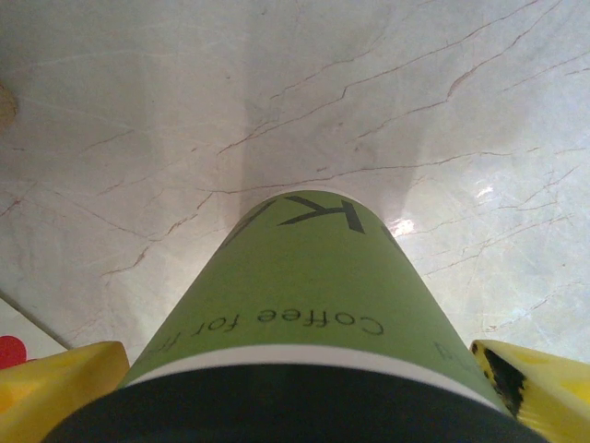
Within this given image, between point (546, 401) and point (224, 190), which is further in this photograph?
point (224, 190)

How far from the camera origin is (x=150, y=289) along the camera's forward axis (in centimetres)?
16.2

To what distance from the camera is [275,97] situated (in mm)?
124

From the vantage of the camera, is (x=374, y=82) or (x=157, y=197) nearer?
(x=374, y=82)

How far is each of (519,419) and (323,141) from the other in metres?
0.10

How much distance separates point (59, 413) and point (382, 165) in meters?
0.12

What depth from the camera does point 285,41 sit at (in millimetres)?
117

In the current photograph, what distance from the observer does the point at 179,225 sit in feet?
0.48

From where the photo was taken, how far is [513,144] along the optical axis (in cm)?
12.6

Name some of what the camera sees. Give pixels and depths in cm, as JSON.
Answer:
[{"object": "lid", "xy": [277, 412], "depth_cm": 4.3}, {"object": "takeout coffee", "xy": [304, 305], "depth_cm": 6.4}]

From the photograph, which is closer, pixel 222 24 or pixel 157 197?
pixel 222 24

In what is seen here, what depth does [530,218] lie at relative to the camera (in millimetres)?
137

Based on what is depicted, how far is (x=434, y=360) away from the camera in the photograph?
2.22 inches

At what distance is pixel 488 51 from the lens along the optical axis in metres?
0.12

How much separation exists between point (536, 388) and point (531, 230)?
0.09 metres

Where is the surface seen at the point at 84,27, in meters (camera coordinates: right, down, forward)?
(-0.068, -0.065, 0.119)

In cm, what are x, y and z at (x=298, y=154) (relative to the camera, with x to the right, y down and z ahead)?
(0.3, -2.5, 13.2)

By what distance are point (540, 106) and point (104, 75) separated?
0.15 m
